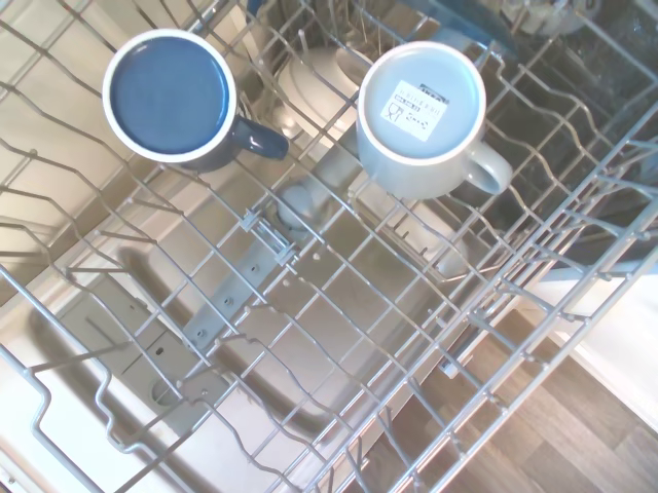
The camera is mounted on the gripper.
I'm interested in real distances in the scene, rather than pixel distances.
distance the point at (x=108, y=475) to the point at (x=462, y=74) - 59 centimeters
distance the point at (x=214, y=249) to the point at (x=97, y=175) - 38 centimeters
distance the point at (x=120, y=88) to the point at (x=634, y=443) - 155 centimeters
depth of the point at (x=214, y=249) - 50 centimeters
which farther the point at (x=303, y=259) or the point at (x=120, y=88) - the point at (x=303, y=259)
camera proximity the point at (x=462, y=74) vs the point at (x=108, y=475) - the point at (x=462, y=74)
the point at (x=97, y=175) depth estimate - 80 centimeters
